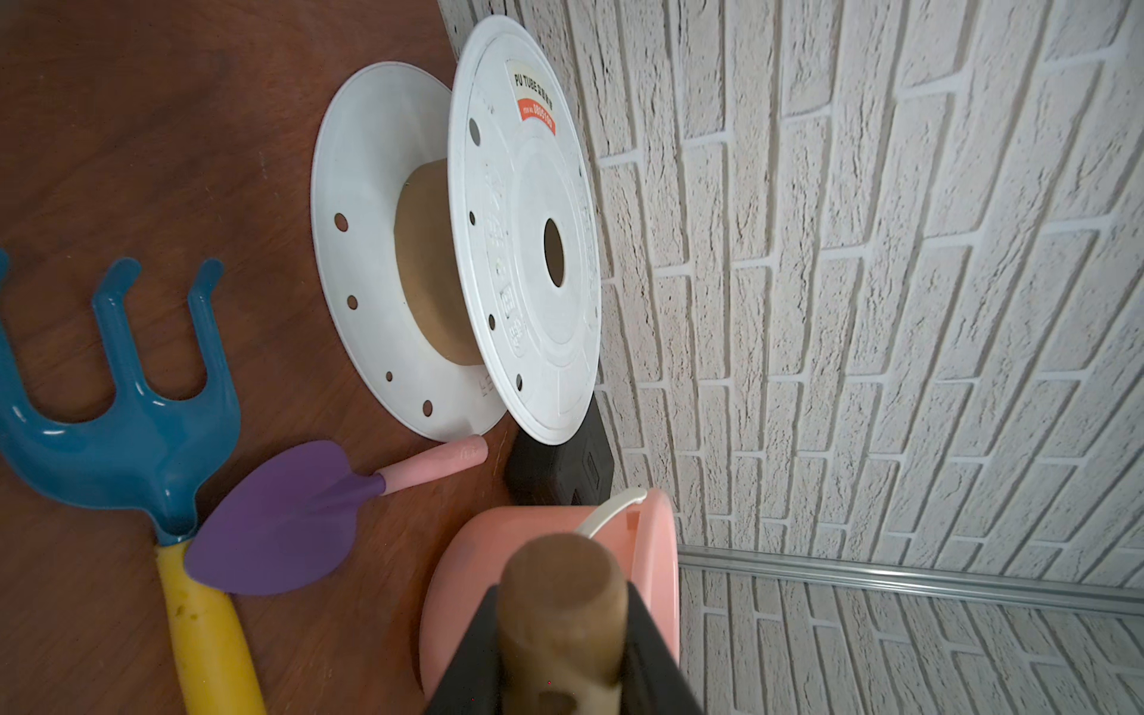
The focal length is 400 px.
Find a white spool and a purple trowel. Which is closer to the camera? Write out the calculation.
White spool: at (391, 125), depth ≈ 29.5 cm
Purple trowel: at (276, 537), depth ≈ 20.3 cm
Compare the depths: 20.3 < 29.5
Closer to the camera: purple trowel
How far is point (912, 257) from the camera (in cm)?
43.0
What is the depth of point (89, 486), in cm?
14.6
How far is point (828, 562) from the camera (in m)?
0.748
